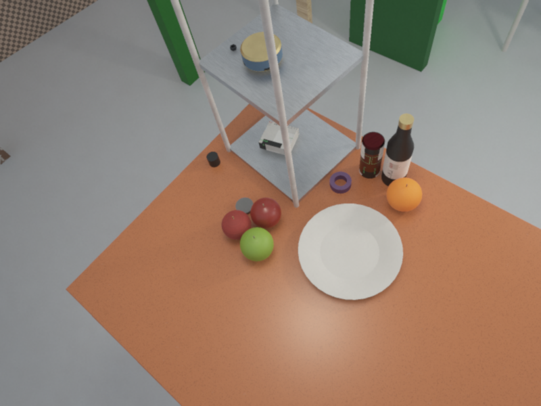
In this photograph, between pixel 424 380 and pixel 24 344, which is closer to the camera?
pixel 424 380

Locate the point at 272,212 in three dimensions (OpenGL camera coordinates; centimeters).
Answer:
(0.6, -2.3, -101.8)

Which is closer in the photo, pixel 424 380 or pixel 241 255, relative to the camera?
pixel 424 380

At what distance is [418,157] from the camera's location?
83.39 inches

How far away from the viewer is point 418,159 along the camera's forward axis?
2112 millimetres

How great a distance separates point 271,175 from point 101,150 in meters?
1.61

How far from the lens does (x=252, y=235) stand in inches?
38.74

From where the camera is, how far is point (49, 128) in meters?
2.54

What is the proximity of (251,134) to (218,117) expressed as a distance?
15.2 centimetres

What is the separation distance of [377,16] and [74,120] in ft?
6.02

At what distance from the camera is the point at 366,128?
224.3 centimetres

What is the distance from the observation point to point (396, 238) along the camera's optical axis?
995 millimetres

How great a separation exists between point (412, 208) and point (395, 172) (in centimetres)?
9.4

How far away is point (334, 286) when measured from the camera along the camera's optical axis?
37.96 inches

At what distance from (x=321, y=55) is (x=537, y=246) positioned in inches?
25.37

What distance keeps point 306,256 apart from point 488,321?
40.8cm

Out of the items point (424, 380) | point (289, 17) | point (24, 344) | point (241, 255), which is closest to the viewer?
point (424, 380)

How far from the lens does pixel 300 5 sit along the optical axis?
2.41 meters

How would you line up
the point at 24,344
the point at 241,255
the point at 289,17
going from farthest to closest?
the point at 24,344
the point at 241,255
the point at 289,17

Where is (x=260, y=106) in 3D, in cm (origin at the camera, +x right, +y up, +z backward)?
(-1.9, 18.9, -83.7)

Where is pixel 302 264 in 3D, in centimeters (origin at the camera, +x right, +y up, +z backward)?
(7.5, -14.2, -99.4)

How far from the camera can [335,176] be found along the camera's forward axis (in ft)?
3.59
